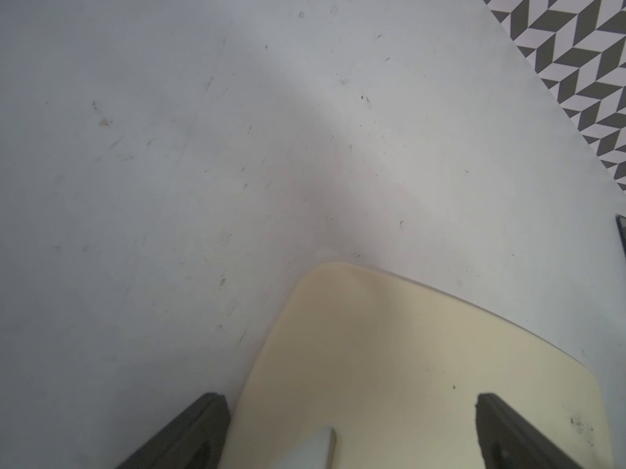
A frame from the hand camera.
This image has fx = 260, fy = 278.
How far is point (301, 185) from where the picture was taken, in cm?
14

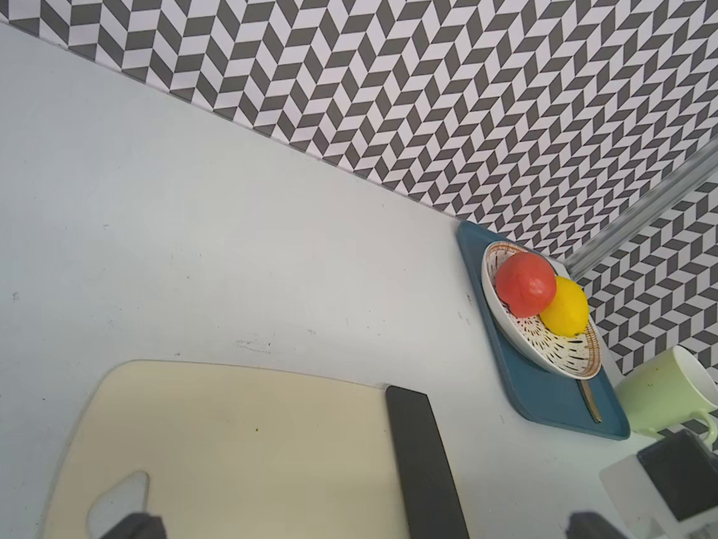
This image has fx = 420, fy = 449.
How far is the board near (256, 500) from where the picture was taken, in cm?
28

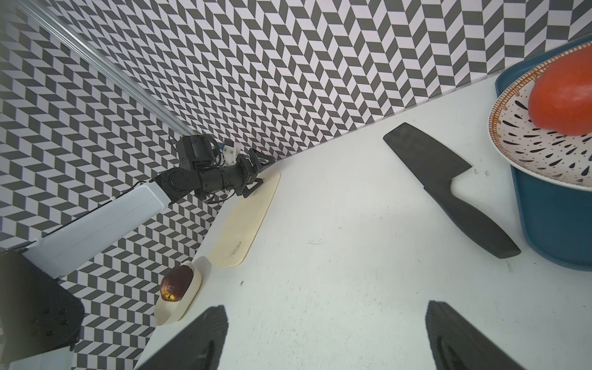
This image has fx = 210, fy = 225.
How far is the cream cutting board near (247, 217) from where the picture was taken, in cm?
54

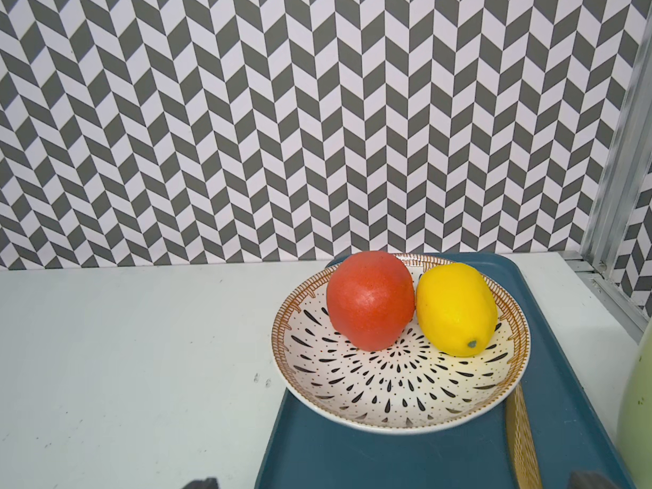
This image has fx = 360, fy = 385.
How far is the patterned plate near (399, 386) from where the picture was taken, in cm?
24

